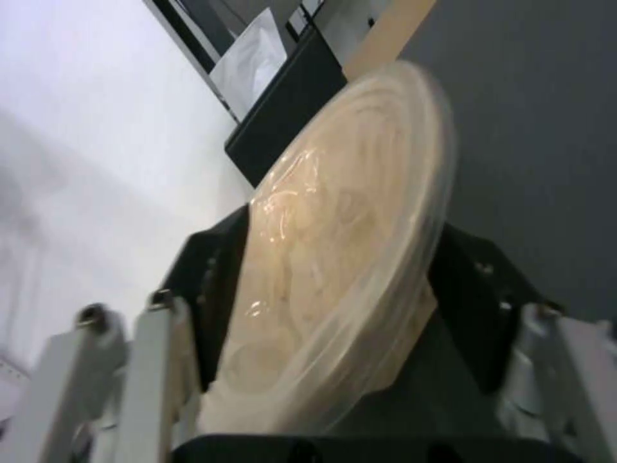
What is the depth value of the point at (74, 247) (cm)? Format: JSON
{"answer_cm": 57.3}
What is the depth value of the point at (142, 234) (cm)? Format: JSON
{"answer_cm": 59.6}
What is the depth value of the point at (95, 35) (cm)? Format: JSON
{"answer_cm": 52.7}
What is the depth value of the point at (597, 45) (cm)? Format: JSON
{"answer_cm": 16.2}
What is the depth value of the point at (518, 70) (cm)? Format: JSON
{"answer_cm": 19.9}
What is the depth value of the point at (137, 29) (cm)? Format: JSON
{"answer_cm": 54.0}
